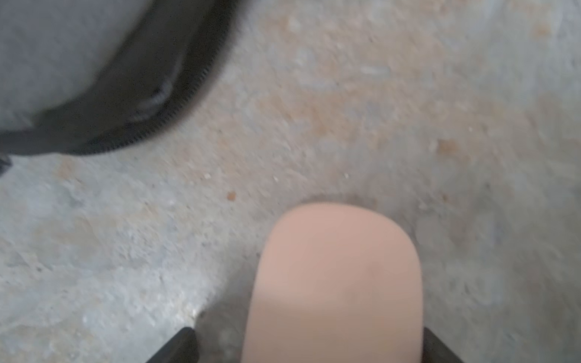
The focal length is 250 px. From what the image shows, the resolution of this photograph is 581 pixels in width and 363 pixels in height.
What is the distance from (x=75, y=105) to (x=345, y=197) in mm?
93

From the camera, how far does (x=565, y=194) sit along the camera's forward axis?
0.095 metres

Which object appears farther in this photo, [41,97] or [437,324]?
[437,324]

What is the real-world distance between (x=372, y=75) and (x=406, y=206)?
0.053 m

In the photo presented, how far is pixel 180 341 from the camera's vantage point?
8.4cm

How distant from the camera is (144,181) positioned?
4.21 inches

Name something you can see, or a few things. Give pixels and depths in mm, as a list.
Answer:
- black zipper (188, 75): 99 mm
- mottled grey-and-tan stone tabletop (497, 113): 99 mm
- grey fabric laptop bag (33, 36): 78 mm

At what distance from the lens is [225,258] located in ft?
0.339

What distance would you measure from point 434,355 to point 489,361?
0.150 feet

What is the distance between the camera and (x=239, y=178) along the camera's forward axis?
0.105 meters

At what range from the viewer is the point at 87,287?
10.6 centimetres

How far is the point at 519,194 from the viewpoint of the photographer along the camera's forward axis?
0.097m

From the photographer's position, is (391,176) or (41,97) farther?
(391,176)

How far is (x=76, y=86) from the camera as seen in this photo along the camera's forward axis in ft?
0.252

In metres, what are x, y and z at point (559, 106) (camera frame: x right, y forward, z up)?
(0.112, 0.098, 0.029)

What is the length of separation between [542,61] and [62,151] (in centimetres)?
18.4

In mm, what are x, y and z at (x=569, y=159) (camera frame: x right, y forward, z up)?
(115, 96, 8)
